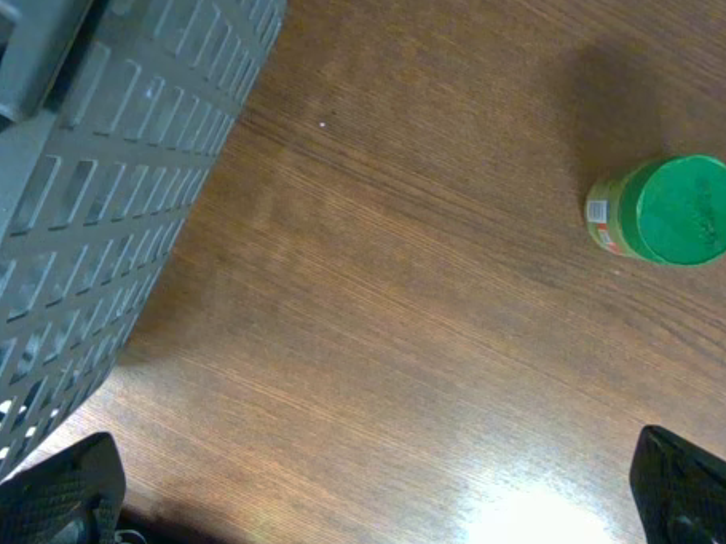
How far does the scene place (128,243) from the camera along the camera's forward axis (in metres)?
0.278

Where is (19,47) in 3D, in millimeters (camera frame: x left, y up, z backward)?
(83, 54, -127)

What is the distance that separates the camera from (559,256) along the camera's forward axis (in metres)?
0.386

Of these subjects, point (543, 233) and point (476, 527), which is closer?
point (543, 233)

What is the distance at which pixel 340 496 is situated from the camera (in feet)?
1.371

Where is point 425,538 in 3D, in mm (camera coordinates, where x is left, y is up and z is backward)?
(-51, -218, -418)

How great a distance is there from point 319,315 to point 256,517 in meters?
0.178

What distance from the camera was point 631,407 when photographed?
15.55 inches

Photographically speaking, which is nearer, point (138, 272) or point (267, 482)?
point (138, 272)

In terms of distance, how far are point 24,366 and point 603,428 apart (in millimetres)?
386

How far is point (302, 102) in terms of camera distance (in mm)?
385

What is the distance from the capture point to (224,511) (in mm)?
426

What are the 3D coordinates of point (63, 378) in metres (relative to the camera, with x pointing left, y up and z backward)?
(0.167, -0.060, -0.293)

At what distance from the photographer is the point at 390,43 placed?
0.377 m

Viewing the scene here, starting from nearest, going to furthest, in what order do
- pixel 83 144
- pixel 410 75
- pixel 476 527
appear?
pixel 83 144 < pixel 410 75 < pixel 476 527

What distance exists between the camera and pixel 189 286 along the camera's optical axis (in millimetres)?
405

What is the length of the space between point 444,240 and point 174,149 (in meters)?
0.201

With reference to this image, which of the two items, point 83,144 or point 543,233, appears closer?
point 83,144

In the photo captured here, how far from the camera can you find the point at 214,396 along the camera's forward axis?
16.30 inches

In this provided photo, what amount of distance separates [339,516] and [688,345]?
307mm

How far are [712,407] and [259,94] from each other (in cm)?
42.2

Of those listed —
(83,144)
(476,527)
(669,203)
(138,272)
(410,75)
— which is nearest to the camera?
(83,144)

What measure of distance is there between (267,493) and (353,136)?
292 millimetres
